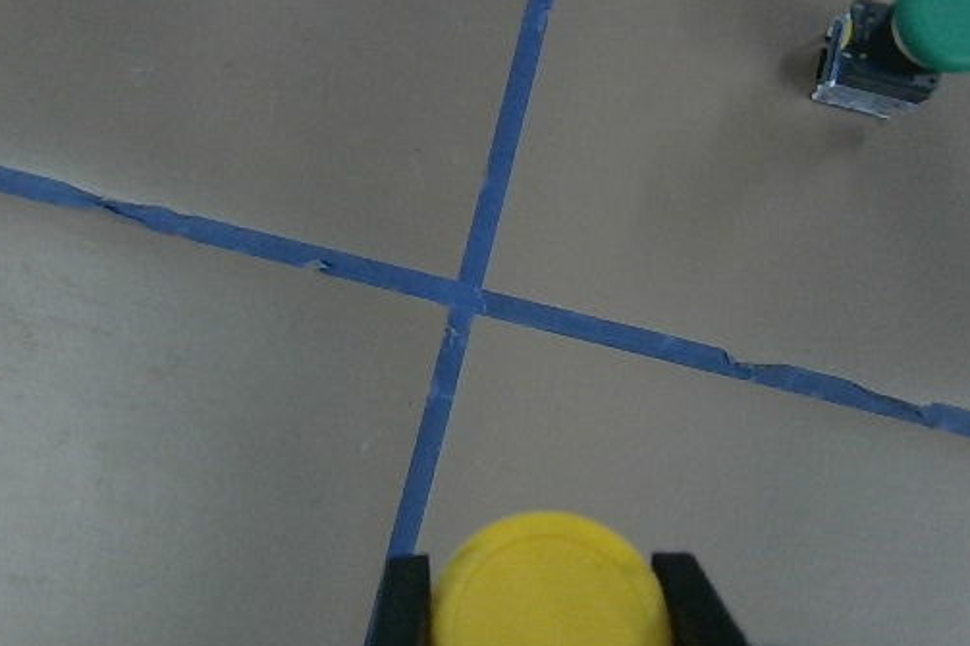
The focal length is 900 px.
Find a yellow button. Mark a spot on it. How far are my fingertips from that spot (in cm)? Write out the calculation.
Where the fingertips would meet: pixel (540, 610), depth ≈ 16.0 cm
Yellow button: pixel (550, 616), depth ≈ 13.8 cm
Forward = object depth - fingertip depth = 13.8 - 16.0 = -2.2 cm
Right of the fingertips ≈ 0.0 cm
Down from the fingertips ≈ -0.7 cm
Distance = √(forward² + right² + down²) = √((-2.2)² + 0.0² + (-0.7)²) = 2.3 cm
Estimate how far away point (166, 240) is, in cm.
35.5
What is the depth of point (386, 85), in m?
0.357
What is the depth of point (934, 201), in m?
0.355
